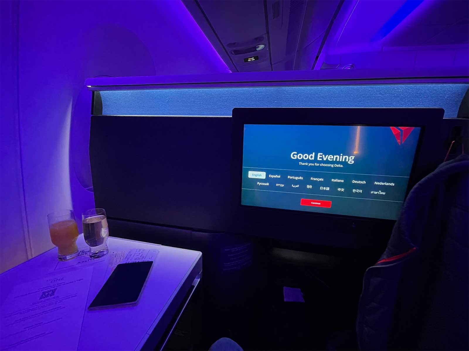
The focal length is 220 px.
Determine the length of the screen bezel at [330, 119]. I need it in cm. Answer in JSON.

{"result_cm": 42.6}

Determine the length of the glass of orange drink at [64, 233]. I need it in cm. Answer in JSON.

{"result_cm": 10.2}

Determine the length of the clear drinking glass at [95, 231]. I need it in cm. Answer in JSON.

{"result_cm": 10.7}

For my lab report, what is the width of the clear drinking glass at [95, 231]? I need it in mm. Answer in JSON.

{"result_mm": 55}

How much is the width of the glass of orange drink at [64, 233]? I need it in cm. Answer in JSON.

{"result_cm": 5.8}

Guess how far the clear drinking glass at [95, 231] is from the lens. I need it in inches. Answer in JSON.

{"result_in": 18.6}

